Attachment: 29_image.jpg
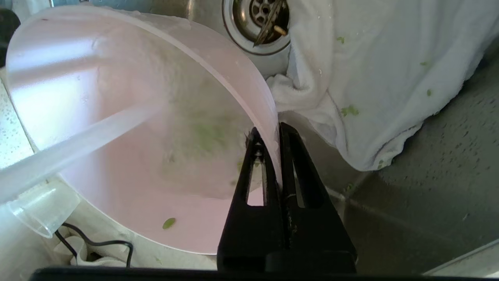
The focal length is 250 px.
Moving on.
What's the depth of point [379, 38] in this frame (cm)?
Approx. 31.2 centimetres
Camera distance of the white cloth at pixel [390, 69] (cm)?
Approx. 32.4 centimetres
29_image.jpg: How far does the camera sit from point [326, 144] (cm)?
Approx. 44.1 centimetres
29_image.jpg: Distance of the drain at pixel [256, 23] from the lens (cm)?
Approx. 38.4 centimetres
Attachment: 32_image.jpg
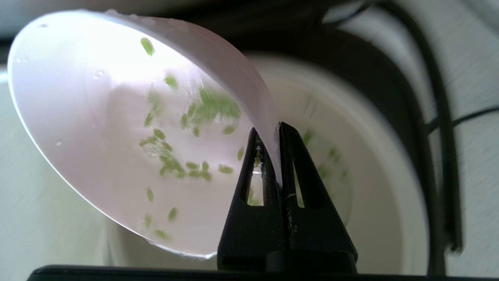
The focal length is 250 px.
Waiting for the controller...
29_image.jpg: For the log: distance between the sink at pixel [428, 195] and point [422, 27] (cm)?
Approx. 19.2 centimetres
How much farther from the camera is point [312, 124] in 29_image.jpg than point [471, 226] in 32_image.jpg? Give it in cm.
16.6 centimetres
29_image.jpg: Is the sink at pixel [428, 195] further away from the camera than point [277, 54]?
No
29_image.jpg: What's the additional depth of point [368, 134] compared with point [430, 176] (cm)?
Approx. 9.4 centimetres
